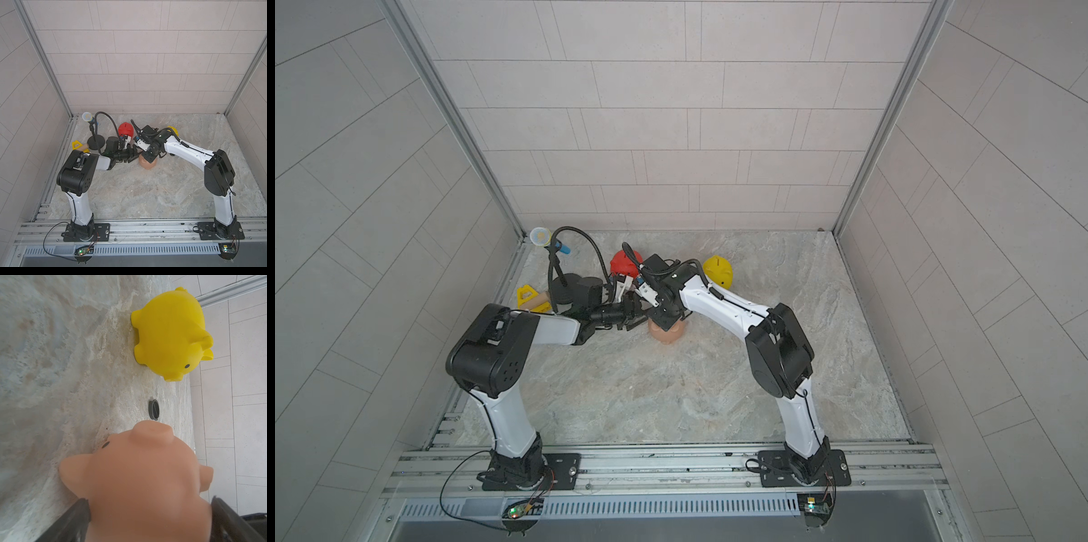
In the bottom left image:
shift to point the fingers at the yellow piggy bank at pixel (170, 332) - Right by 2.9 cm, up by 8.7 cm.
left/right shift for the loose black plug at pixel (153, 409) - Right by 0.7 cm.
approach-axis distance from the jaw tips to the yellow piggy bank at pixel (170, 332) - 17.0 cm.
